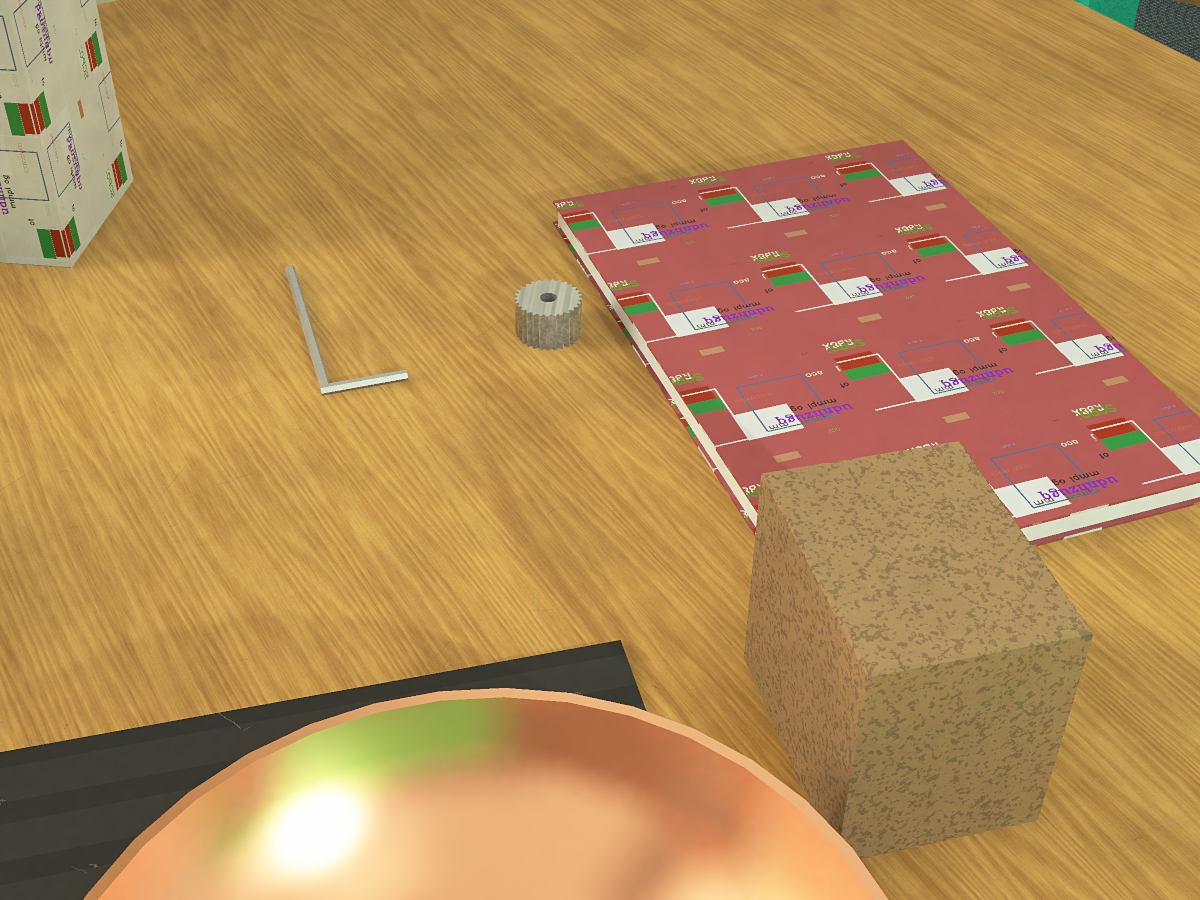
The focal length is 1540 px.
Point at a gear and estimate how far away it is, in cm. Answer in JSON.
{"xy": [548, 314], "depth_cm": 55.9}
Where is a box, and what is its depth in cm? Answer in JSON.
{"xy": [909, 647], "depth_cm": 35.4}
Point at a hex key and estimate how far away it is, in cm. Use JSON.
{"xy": [317, 354], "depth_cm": 55.9}
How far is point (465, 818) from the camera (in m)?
0.376
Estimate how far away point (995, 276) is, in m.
0.588
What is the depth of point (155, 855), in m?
0.342
